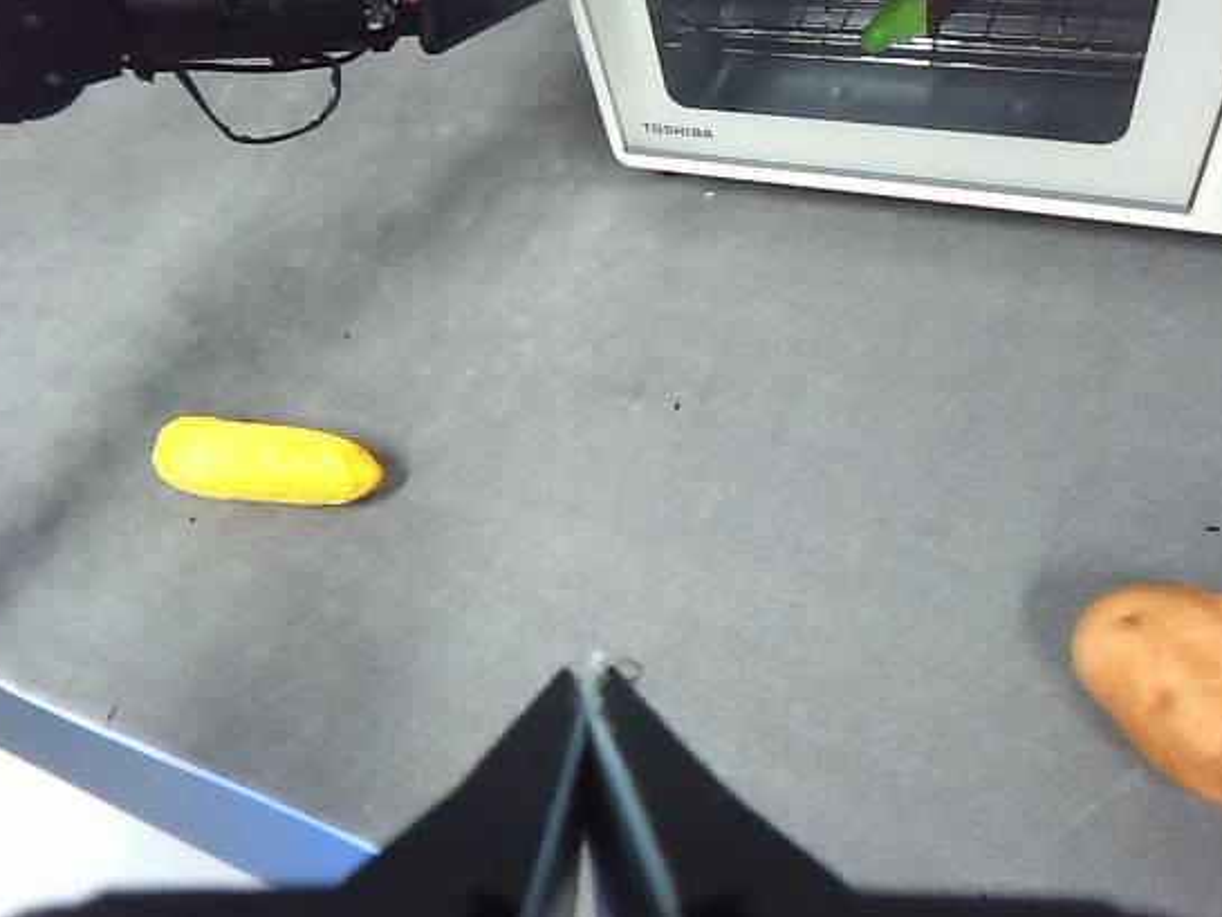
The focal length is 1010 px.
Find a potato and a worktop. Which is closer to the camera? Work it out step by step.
Potato: at (1196, 689), depth ≈ 35.7 cm
Worktop: at (799, 480), depth ≈ 49.5 cm
Compare the depths: 35.7 < 49.5
Closer to the camera: potato
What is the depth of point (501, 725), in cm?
47.2
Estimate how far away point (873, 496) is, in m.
0.481
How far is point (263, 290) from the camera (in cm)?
64.9
